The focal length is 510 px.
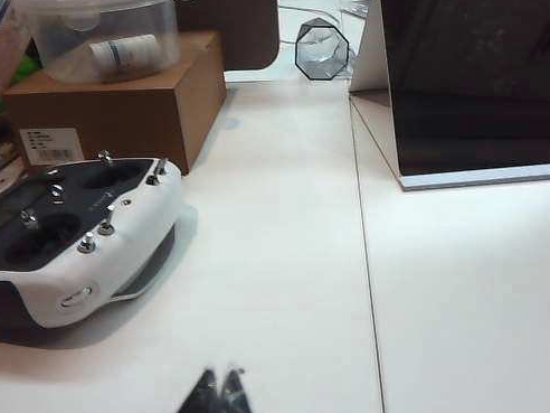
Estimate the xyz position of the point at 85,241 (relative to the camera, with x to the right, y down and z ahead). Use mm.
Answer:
(-118, 21, 317)

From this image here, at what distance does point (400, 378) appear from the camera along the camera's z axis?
0.289 metres

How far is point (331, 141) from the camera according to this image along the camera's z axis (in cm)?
56.5

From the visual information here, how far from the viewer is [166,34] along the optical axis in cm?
52.2

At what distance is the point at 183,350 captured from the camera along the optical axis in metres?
0.315

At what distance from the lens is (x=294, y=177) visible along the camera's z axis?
0.499 metres

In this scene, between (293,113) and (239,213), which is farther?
(293,113)

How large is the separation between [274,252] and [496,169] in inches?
9.12

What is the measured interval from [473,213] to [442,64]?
154 millimetres

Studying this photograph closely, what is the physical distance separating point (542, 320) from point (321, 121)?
0.363 metres

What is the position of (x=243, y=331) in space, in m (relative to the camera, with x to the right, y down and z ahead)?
(-0.020, 0.080, 0.326)

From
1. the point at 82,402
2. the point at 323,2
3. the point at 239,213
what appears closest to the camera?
the point at 82,402

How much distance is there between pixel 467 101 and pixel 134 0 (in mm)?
331

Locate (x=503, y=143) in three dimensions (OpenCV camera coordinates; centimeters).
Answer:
(21.5, -5.9, 47.9)

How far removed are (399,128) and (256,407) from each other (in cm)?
30.2

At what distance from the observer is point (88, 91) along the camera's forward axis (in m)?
0.483

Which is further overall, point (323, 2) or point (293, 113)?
point (323, 2)

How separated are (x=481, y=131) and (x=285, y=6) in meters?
0.914

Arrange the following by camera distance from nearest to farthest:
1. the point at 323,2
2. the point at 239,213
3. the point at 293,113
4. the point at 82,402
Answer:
the point at 82,402
the point at 239,213
the point at 293,113
the point at 323,2

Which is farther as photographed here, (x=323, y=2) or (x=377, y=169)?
(x=323, y=2)

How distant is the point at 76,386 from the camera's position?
0.297 metres

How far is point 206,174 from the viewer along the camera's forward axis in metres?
0.517

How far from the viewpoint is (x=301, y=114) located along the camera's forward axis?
642 mm
